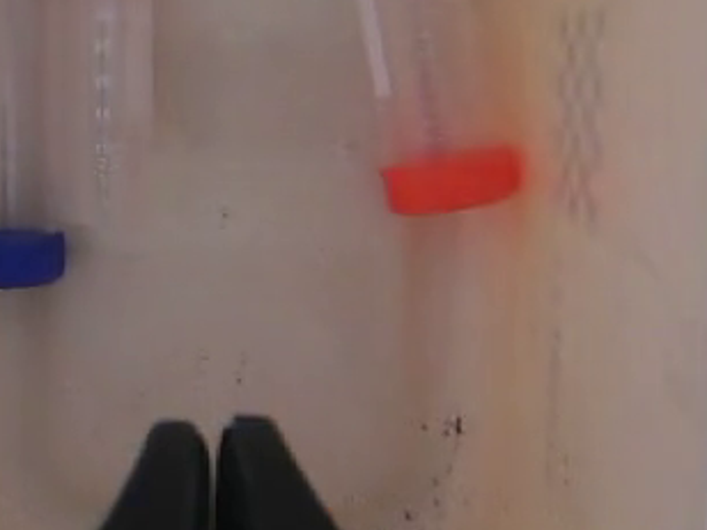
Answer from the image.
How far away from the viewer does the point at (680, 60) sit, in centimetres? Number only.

19.5

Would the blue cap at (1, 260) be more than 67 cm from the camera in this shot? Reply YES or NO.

NO

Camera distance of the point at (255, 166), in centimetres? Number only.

32.5

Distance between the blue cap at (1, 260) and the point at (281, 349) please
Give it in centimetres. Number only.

8.5

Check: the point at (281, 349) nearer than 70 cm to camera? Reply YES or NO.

YES

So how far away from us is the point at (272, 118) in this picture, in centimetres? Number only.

32.3

